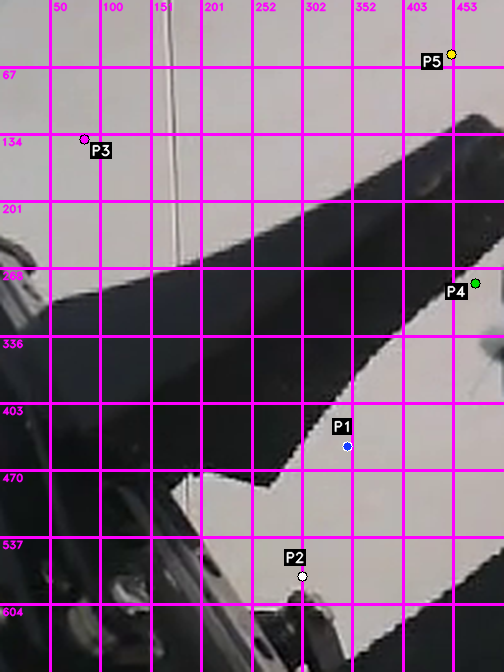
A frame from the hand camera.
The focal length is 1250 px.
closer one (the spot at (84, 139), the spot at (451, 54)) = the spot at (451, 54)
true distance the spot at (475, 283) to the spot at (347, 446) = 131 mm
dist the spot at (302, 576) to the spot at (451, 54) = 329 mm
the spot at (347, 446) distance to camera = 764 mm
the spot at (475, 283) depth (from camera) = 706 mm
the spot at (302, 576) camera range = 781 mm
